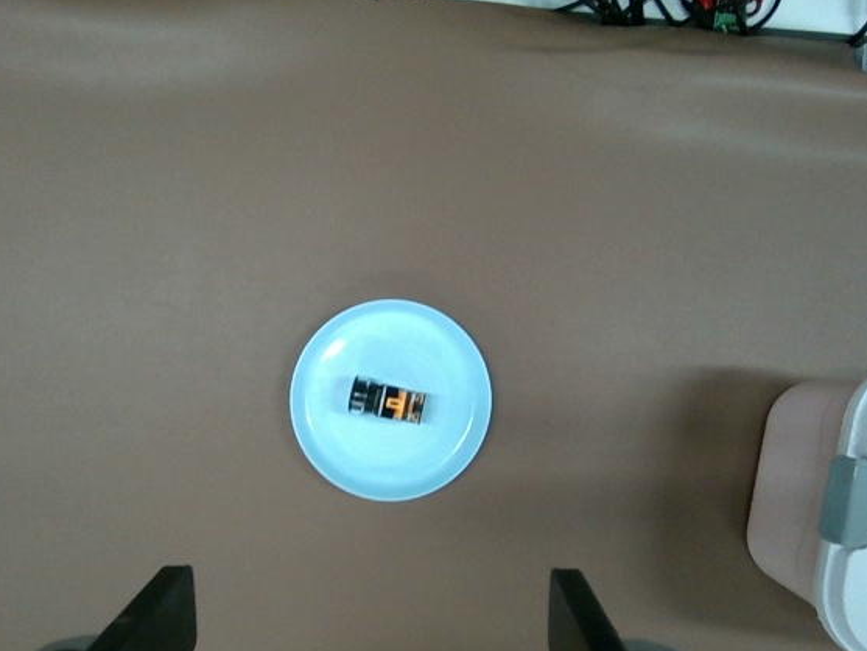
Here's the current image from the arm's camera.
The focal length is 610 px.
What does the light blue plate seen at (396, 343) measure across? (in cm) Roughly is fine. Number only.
19
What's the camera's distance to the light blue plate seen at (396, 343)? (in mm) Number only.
571
